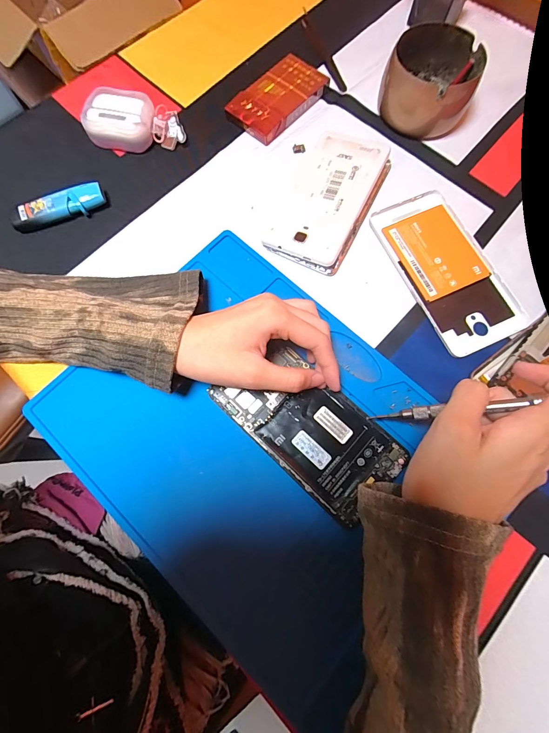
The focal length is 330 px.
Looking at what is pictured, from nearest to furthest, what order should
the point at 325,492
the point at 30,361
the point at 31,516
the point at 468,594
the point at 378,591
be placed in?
the point at 468,594 < the point at 378,591 < the point at 325,492 < the point at 30,361 < the point at 31,516

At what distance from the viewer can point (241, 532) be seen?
0.24m

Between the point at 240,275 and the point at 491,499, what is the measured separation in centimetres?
24.1

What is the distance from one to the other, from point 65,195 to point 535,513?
0.47m

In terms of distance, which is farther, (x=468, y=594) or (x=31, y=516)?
(x=31, y=516)

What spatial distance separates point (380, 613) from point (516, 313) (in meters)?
0.25

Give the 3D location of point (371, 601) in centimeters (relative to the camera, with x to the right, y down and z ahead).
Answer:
(5.9, 14.3, 20.0)

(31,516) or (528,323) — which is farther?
(31,516)

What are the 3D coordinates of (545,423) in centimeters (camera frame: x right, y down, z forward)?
(14.2, 3.0, 17.3)

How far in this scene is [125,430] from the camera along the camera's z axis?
258 millimetres

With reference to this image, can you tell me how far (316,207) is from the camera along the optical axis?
294mm

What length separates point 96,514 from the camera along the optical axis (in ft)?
1.28

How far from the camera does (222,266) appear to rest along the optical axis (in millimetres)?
295

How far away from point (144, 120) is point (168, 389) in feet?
0.88

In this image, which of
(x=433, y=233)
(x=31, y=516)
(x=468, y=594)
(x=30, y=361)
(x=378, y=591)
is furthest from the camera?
(x=31, y=516)

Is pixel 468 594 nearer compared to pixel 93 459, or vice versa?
pixel 468 594

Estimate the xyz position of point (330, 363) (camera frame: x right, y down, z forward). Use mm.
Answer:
(40, -2, 234)

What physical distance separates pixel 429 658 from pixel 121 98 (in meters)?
0.48

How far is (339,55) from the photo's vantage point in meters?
0.37

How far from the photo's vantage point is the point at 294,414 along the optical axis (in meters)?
0.25

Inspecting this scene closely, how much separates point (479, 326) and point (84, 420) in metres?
0.33

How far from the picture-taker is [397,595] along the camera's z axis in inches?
7.12

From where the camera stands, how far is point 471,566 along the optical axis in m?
0.17
